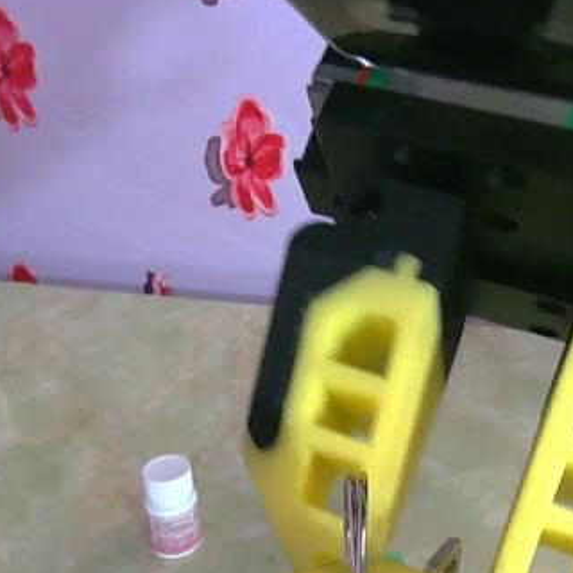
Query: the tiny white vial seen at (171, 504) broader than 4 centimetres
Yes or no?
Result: no
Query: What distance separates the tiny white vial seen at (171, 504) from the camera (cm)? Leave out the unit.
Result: 37.0
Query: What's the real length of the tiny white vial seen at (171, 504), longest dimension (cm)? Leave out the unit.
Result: 5.8
